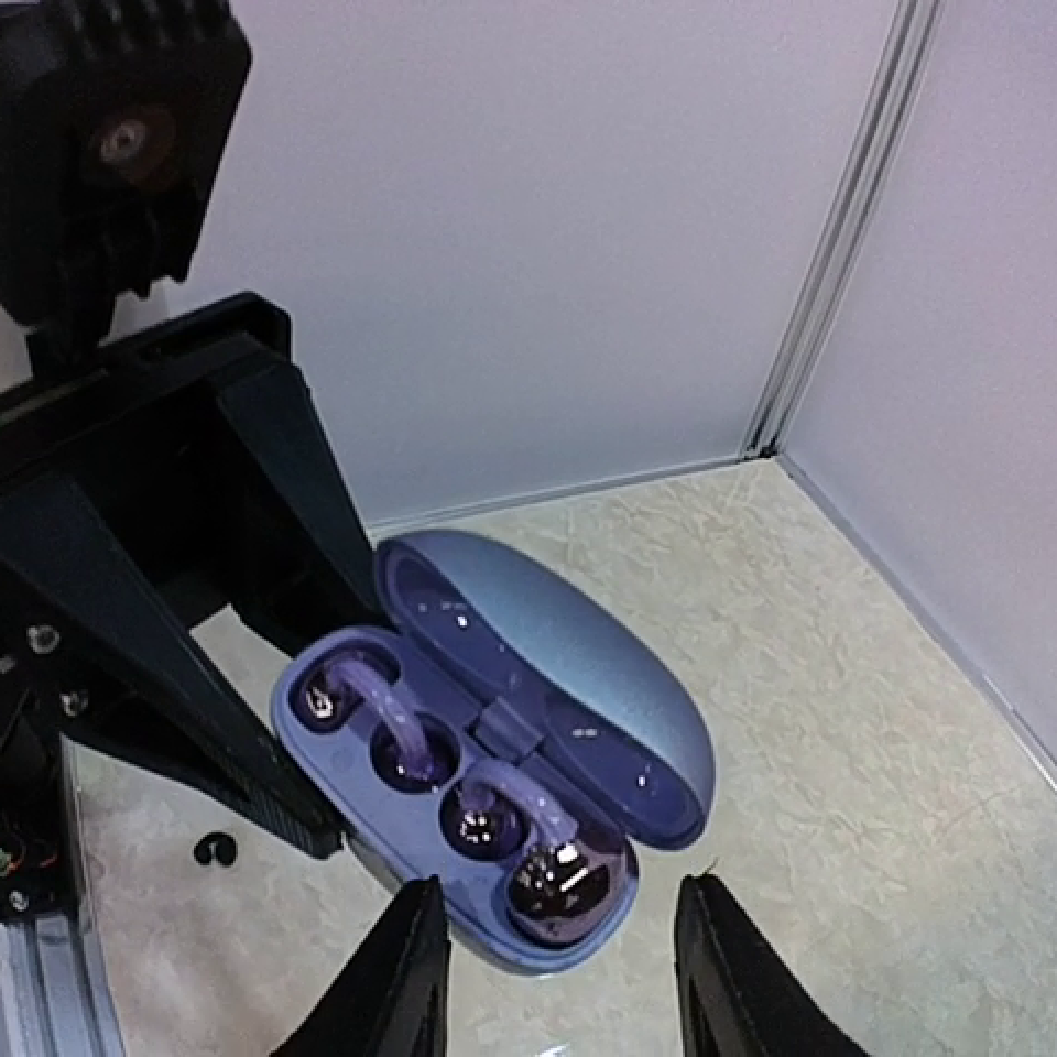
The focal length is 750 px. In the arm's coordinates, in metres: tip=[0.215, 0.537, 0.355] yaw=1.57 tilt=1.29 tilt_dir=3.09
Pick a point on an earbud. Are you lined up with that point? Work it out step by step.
Earbud: at (564, 886)
Spot straight below the gripper: (559, 912)
Gap right in the picture ≈ -0.001 m
Gap up in the picture ≈ 0.001 m
Picture right, in the arm's axes = (cos(yaw), sin(yaw)) = (cos(1.57), sin(1.57)) = (0.001, 1.000)
Picture up, in the arm's axes = (-sin(yaw), cos(yaw)) = (-1.000, 0.001)
Move = gap right × picture right + gap up × picture up = -0.001 × (0.001, 1.000) + 0.001 × (-1.000, 0.001) = (-0.001, -0.001) m
Goal = tip + move = (0.215, 0.537) + (-0.001, -0.001) = (0.214, 0.536) m
Length of the move = √((-0.001)² + (-0.001)²) = 0.001 m
Lined up (within 0.02 m)? 0.001 < 0.02, so yes
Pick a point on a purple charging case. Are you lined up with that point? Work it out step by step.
Purple charging case: at (520, 672)
Spot straight below the gripper: (559, 912)
Gap right in the picture ≈ -0.008 m
Gap up in the picture ≈ 0.028 m
Picture right, in the arm's axes = (cos(yaw), sin(yaw)) = (cos(1.57), sin(1.57)) = (0.001, 1.000)
Picture up, in the arm's axes = (-sin(yaw), cos(yaw)) = (-1.000, 0.001)
Move = gap right × picture right + gap up × picture up = -0.008 × (0.001, 1.000) + 0.028 × (-1.000, 0.001) = (-0.028, -0.008) m
Goal = tip + move = (0.215, 0.537) + (-0.028, -0.008) = (0.187, 0.529) m
Length of the move = √((-0.028)² + (-0.008)²) = 0.029 m
Lined up (within 0.02 m)? 0.029 ≥ 0.02, so no
